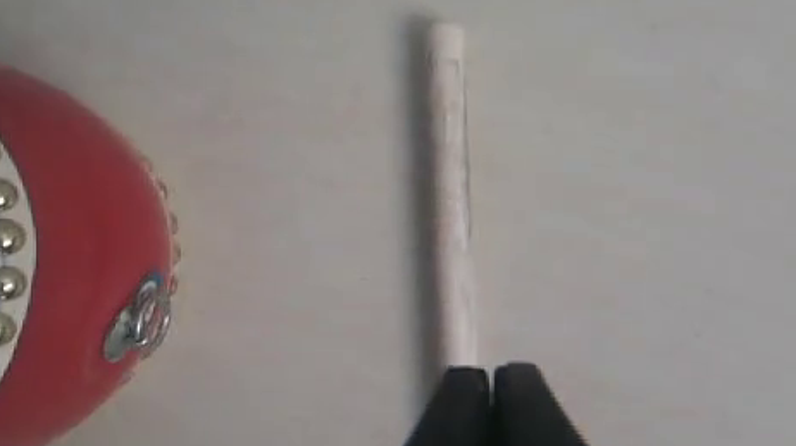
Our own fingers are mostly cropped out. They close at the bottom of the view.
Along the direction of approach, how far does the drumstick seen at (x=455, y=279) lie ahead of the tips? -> 7.2 inches.
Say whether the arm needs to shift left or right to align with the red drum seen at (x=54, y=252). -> Left.
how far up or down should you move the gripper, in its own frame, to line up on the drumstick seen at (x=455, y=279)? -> 2.6 inches down.
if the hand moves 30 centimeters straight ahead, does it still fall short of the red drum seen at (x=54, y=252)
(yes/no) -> No.
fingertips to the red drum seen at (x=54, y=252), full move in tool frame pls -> 4.7 inches left / 1.0 inches down / 4.7 inches forward.
